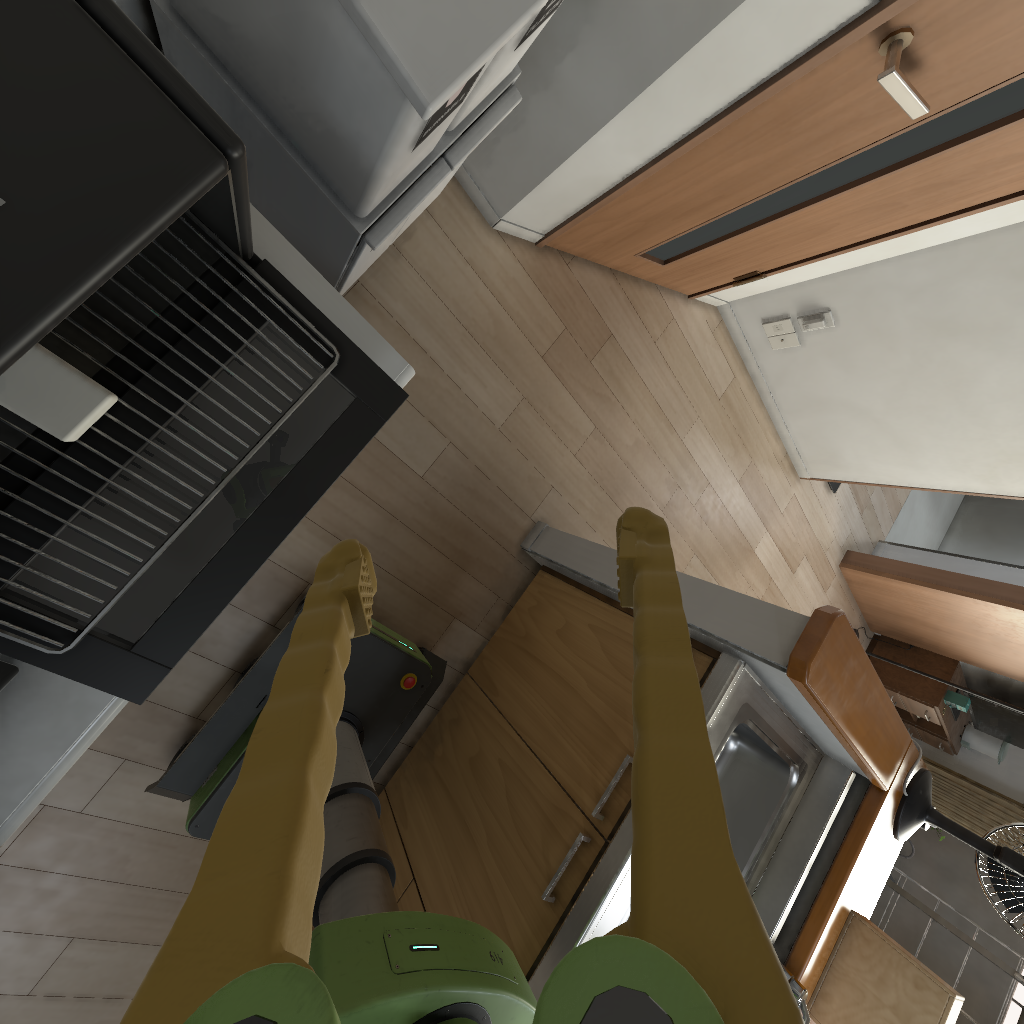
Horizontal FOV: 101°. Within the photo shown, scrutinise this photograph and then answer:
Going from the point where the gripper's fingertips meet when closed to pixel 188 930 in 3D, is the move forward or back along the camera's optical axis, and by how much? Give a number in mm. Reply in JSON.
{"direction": "back", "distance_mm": 122}

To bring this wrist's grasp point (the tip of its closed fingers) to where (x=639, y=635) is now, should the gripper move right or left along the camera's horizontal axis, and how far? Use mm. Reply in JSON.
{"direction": "right", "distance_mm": 36}

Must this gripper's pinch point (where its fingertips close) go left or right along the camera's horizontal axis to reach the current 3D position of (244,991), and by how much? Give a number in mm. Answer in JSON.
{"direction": "left", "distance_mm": 20}

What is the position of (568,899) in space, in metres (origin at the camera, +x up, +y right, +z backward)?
(-0.771, 0.112, -0.844)

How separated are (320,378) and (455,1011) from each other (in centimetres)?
74.6

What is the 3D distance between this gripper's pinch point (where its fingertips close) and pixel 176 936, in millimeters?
131

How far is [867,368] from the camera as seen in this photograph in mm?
1709

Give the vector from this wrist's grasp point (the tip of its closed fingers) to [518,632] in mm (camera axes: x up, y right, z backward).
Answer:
(-386, 29, -1242)

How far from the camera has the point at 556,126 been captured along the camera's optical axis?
3.128 ft

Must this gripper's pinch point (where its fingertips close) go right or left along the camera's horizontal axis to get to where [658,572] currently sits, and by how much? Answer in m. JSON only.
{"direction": "right", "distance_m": 0.049}

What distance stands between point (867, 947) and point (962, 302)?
6.040 feet

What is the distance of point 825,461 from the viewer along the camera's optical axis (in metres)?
2.26

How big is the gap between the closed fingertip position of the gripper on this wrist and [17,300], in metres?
0.22

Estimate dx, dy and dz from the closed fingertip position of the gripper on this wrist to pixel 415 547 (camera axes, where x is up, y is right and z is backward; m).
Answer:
(-0.100, -0.308, -1.213)

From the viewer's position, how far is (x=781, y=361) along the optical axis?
6.319 feet

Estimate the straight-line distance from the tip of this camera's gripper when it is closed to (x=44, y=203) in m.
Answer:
0.23

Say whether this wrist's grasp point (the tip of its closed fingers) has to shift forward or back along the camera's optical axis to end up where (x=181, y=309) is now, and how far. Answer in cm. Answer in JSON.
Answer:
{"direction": "forward", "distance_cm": 12.0}

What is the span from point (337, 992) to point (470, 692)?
3.073 ft

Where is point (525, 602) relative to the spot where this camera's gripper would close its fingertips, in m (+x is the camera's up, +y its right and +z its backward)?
(-0.301, 0.054, -1.313)

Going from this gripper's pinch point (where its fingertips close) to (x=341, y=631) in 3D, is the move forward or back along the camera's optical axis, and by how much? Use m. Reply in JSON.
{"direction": "back", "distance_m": 0.054}
